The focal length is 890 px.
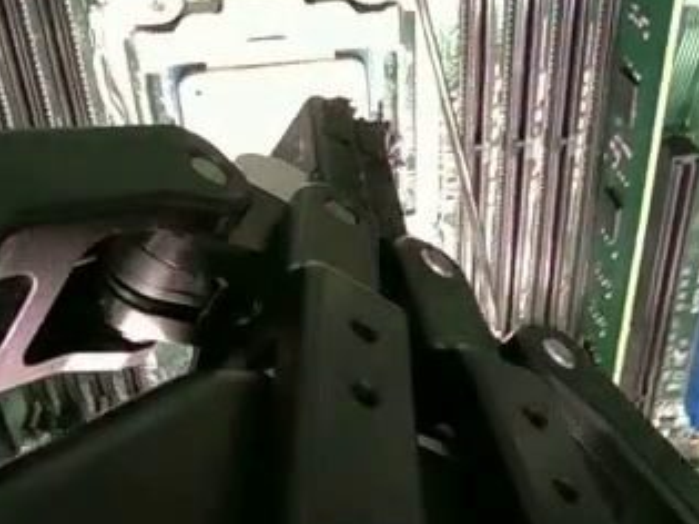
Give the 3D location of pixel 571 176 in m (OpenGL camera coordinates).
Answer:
(0.053, 0.021, -0.221)

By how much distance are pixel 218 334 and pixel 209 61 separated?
9.3cm

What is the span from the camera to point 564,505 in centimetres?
8.9

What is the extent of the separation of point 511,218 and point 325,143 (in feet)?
0.29

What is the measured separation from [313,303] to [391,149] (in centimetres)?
12.1

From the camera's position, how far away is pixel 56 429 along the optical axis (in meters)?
0.25

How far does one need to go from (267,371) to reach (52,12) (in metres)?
0.13

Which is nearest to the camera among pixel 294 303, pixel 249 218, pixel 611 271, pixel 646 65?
pixel 294 303

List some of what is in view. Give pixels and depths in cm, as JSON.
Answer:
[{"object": "cpu", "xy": [234, 96], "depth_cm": 19.8}]

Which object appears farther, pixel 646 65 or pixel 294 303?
pixel 646 65

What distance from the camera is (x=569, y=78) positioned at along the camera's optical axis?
207 mm

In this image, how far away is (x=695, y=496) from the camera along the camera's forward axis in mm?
114

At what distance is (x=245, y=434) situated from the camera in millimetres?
85

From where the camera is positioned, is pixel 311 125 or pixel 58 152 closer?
pixel 58 152

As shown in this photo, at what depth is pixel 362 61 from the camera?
0.651 feet

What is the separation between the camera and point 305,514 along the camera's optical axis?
70mm

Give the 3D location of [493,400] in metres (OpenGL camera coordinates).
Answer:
(0.016, -0.016, -0.101)

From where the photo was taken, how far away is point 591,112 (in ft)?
0.69
